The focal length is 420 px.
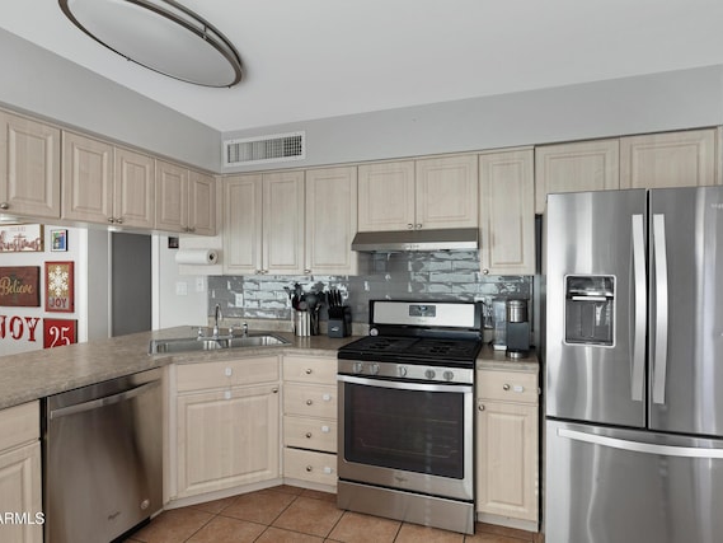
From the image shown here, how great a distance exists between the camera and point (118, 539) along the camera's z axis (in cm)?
215

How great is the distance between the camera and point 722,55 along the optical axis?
2.12m

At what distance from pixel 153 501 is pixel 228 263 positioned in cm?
169

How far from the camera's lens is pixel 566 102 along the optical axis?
8.05 ft

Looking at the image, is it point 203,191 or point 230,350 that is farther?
point 203,191

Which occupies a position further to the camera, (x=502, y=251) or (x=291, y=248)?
(x=291, y=248)

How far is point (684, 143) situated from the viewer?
231cm

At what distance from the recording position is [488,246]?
2.66 m

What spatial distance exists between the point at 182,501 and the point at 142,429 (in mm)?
608

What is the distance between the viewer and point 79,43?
6.59 ft

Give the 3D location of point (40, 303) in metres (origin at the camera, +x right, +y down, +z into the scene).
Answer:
(-3.42, 0.34, 4.42)

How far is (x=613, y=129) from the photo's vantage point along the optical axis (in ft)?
7.80

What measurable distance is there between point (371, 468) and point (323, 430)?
39 cm

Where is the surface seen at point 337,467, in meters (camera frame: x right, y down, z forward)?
(-0.15, 1.20, 2.55)

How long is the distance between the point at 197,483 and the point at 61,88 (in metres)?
2.33

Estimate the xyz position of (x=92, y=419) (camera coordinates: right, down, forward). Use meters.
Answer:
(-1.27, 0.70, 1.97)

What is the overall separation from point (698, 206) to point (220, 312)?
3.34 metres

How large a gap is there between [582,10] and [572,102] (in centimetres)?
77

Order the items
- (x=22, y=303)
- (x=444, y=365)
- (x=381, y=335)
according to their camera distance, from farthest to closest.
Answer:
(x=22, y=303), (x=381, y=335), (x=444, y=365)

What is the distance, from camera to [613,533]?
1909 mm

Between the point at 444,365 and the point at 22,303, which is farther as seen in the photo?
the point at 22,303

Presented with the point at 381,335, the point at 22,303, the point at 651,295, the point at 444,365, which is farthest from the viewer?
the point at 22,303

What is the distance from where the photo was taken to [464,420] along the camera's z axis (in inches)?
89.8
